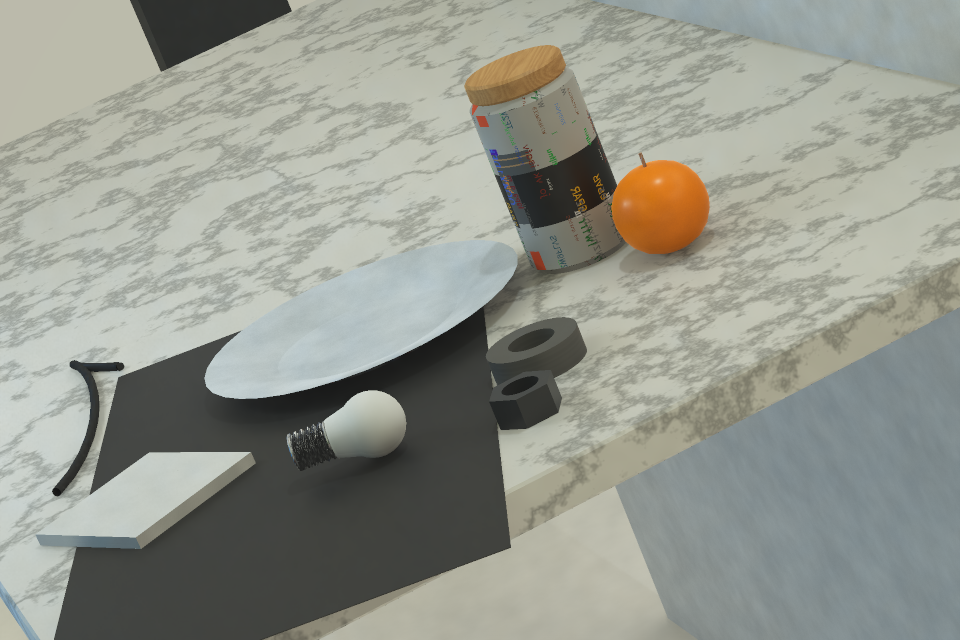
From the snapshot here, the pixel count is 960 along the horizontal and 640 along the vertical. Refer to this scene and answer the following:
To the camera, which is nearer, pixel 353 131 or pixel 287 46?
pixel 353 131

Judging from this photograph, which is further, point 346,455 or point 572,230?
point 572,230

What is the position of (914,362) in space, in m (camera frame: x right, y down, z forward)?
(0.361, 0.035, 2.450)

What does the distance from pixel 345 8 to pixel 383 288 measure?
3.501ft

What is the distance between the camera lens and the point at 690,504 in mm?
3265

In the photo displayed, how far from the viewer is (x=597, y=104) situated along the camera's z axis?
2.440m

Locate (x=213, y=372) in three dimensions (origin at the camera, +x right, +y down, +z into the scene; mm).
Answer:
(-189, 37, 2099)

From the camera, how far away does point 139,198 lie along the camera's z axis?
2.737 metres

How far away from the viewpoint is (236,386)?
6.752ft

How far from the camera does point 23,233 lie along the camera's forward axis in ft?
9.129

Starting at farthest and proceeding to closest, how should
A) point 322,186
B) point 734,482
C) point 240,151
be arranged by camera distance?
point 734,482 → point 240,151 → point 322,186

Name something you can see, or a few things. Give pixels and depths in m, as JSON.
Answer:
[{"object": "plate", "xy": [361, 319], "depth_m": 2.126}, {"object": "tile", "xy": [145, 499], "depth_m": 1.928}]

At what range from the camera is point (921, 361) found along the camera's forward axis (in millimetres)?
2435

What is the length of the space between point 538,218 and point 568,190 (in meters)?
0.030

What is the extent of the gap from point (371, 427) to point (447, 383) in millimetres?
118

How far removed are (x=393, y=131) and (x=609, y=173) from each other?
0.579 meters

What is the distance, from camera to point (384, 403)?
1843 millimetres

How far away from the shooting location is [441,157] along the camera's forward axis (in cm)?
247.0
